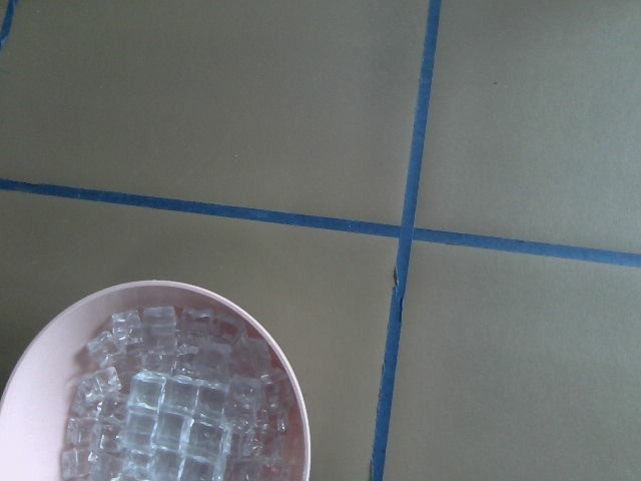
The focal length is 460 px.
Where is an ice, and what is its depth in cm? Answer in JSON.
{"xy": [76, 466], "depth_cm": 33.0}
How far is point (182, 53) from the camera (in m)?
0.424
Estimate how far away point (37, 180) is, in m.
0.421
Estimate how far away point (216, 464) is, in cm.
31.8
